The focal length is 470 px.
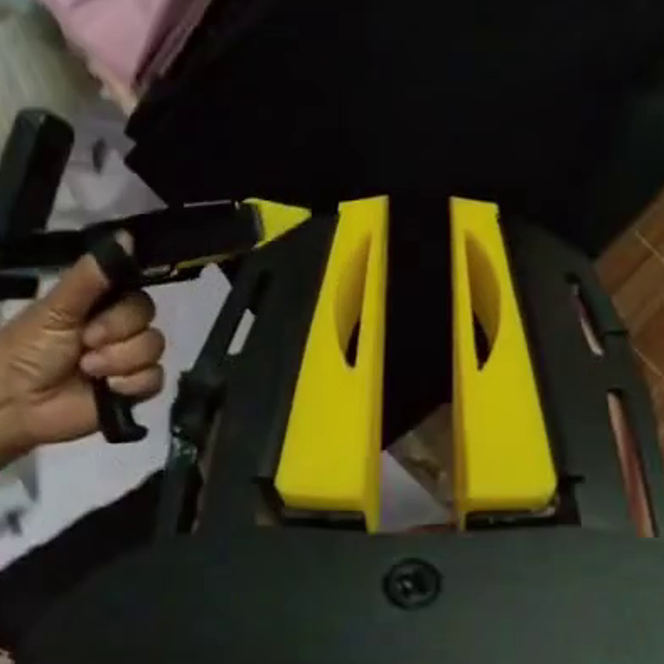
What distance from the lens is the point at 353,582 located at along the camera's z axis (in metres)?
0.053

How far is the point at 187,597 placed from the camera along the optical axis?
0.179 feet

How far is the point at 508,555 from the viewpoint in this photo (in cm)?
5.2

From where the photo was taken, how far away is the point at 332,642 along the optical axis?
49 mm

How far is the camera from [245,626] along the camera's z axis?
52 mm

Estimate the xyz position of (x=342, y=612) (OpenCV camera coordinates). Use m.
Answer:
(0.000, 0.033, 0.051)

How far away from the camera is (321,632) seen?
5.0cm

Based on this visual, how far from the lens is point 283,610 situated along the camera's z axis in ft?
0.171

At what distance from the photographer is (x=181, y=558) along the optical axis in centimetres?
5.8

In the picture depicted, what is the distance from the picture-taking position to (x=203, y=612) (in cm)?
5.3
